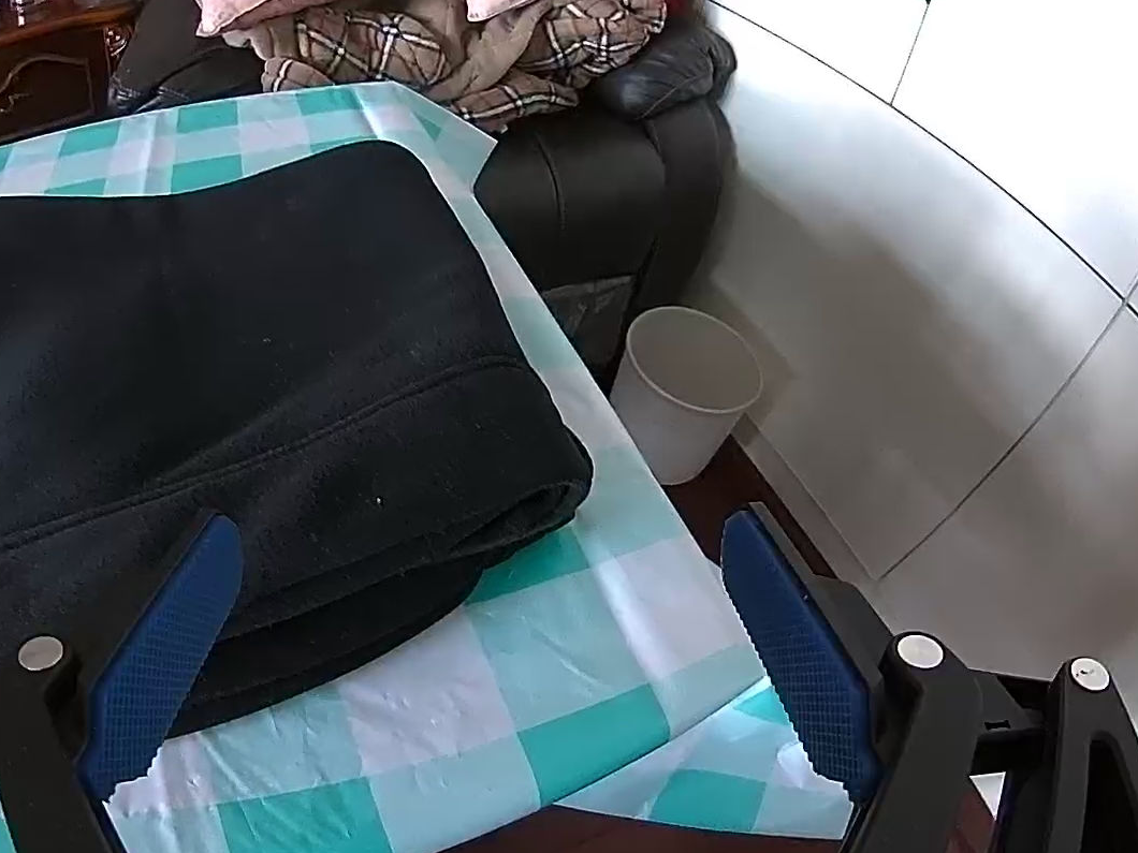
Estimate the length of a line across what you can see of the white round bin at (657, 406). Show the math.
True size ≈ 21.2 cm
Edge pixels: (625, 351), (729, 431)
Size in the image = √((729 − 625)² + (431 − 351)²) = 131 px
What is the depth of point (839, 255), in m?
0.860
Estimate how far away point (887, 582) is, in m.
0.853
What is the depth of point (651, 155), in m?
0.917
